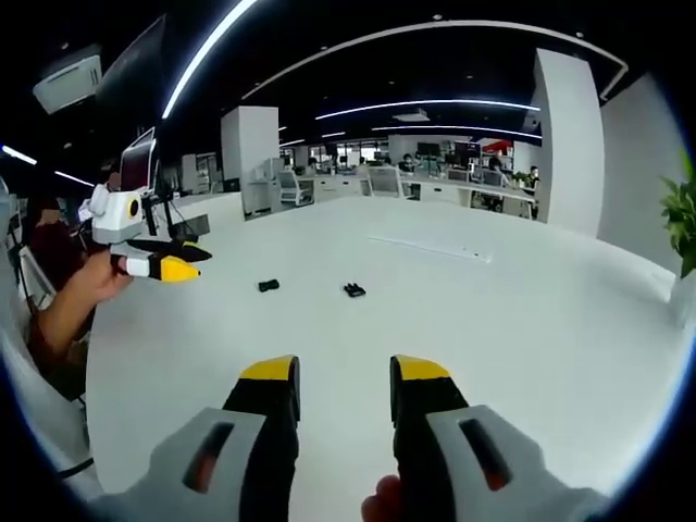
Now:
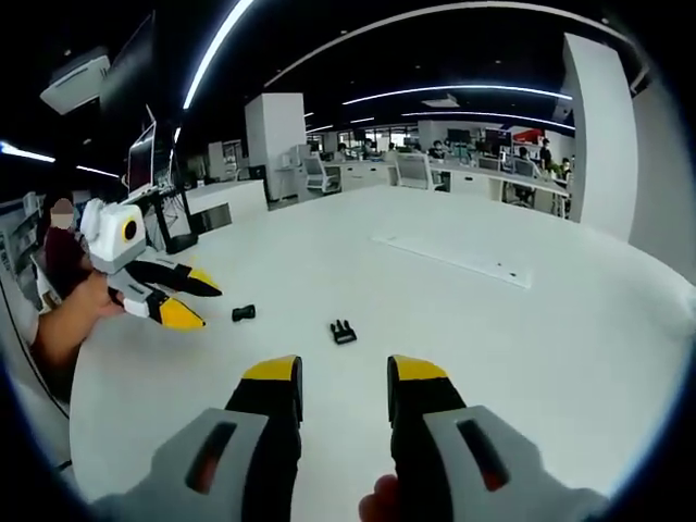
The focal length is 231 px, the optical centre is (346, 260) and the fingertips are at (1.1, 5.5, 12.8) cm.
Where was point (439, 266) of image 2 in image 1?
[419, 252]
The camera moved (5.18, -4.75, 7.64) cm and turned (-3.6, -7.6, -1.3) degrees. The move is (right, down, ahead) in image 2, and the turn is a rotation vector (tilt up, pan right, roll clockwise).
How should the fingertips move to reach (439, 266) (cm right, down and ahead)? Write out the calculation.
In image 1: (419, 252)
Lens distortion: too large to triangulate
Depth ≈ 32.1 cm
Right of the camera ≈ 13.7 cm
Down from the camera ≈ 0.9 cm
Offset = (right, down, depth) - fingertips = (13.7, 0.9, 32.1) - (1.1, 5.5, 12.8) = (12.6, -4.6, 19.3) cm
If I closed now, would that point be between the fingertips? no
